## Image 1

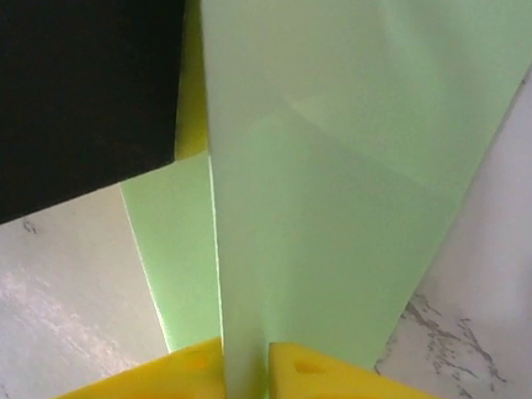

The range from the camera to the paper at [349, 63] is 103 mm.
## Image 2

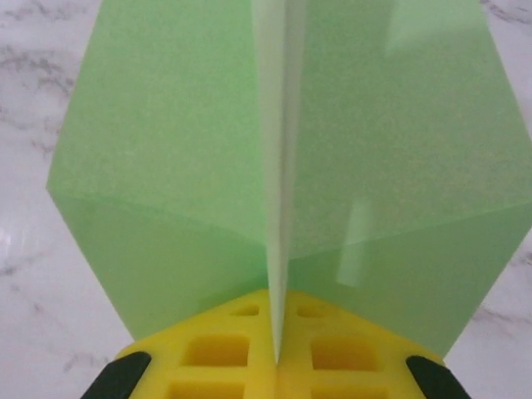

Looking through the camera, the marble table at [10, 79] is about 139 mm away.
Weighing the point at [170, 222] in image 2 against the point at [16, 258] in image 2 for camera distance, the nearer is the point at [170, 222] in image 2.
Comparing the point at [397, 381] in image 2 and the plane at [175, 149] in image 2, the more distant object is the plane at [175, 149] in image 2.
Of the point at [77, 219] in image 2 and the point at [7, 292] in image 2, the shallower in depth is the point at [77, 219] in image 2.
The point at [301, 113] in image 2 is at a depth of 83 mm.
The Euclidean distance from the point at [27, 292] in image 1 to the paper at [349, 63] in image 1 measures 90 mm.
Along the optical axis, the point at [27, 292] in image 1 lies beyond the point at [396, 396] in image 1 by 42 mm.
